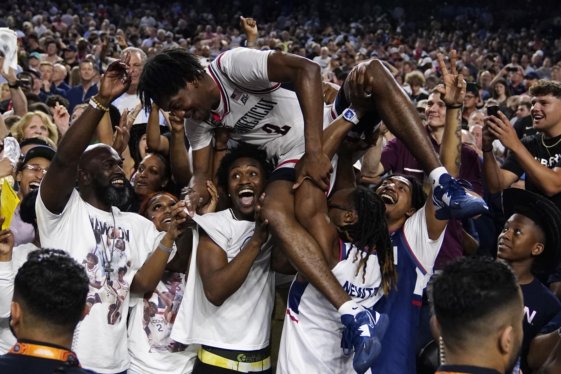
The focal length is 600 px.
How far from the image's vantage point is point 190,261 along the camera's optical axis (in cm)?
307

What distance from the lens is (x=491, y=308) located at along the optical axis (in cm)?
182

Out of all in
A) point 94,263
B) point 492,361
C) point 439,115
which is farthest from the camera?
point 439,115

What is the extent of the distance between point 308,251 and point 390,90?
2.80 feet

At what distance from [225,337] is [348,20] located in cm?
1968

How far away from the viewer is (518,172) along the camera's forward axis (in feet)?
13.5

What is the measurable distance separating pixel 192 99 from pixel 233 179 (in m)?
0.49

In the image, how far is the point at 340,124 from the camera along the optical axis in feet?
10.0

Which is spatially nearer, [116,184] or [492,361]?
[492,361]

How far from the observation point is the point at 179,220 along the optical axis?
9.68ft

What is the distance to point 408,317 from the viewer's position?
2.93 m

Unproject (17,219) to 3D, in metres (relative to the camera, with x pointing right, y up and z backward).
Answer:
(-1.42, -0.18, -3.25)

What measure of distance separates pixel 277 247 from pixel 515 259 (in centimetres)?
129

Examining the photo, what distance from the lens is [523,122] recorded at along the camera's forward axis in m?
5.96

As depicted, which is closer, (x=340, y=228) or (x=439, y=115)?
(x=340, y=228)

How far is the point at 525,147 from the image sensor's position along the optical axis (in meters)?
3.93

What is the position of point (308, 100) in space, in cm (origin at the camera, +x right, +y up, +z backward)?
(13, 40, -278)

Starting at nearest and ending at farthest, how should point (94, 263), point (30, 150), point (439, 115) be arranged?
1. point (94, 263)
2. point (30, 150)
3. point (439, 115)

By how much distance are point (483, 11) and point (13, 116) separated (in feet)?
64.1

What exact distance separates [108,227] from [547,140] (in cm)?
295

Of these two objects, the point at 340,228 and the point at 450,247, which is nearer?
the point at 340,228

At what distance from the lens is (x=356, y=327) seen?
259 cm

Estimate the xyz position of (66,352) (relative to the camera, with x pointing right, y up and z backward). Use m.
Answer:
(-0.64, -0.50, -1.81)
